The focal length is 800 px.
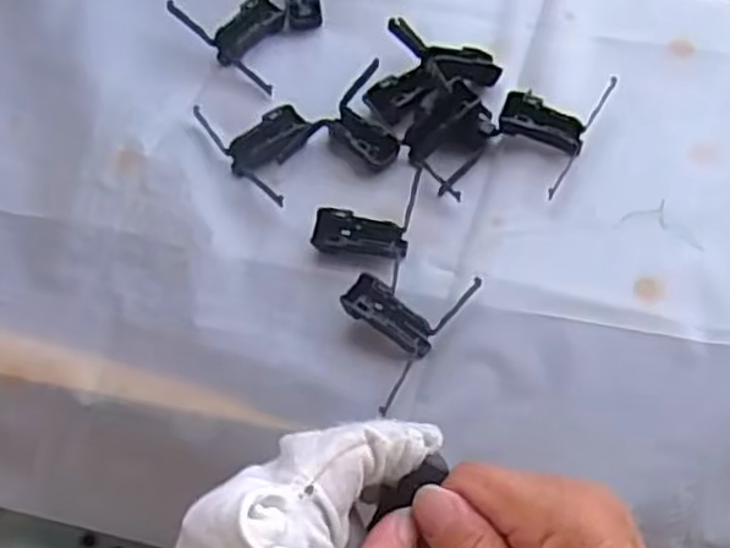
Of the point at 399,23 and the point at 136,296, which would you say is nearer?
the point at 136,296

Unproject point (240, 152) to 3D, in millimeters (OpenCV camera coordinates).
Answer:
(-66, -62, 469)

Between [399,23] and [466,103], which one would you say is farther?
[399,23]

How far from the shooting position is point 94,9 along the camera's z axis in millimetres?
547

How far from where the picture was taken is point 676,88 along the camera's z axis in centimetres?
46.7

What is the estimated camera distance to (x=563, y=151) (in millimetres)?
447

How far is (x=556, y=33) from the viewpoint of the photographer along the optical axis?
50.0cm

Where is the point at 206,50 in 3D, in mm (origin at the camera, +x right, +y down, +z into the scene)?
(-90, -125, 516)

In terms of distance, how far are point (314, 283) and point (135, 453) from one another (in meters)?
0.123

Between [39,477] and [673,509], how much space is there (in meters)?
0.310

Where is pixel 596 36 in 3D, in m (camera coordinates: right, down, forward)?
(0.140, -0.138, 0.497)

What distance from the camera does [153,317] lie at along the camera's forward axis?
16.52 inches

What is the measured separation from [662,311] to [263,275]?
0.205m

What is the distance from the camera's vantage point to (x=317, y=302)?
0.418m

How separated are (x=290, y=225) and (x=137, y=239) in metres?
0.080

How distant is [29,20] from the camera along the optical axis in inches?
21.52

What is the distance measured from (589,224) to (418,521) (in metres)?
0.227

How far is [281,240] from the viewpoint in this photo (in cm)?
44.0

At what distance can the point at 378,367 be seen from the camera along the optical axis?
390 millimetres

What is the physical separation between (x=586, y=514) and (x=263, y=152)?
0.963ft
